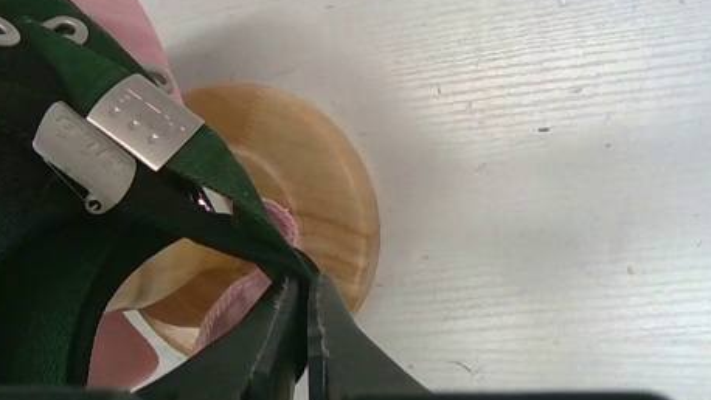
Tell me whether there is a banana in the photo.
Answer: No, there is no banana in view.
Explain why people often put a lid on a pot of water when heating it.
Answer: A lid traps heat, so the water boils sooner.
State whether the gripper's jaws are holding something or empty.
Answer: The gripper's jaws are holding the dark green strap.
Report the point-to-point distance between the metal buckle @ <145, 123> and the dark green cap @ <228, 194>.
Answer: 2.7 centimetres
i wonder if the metal buckle @ <145, 123> is wider than 4 centimetres
Answer: Nope
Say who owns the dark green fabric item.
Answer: Can't tell from the photo.
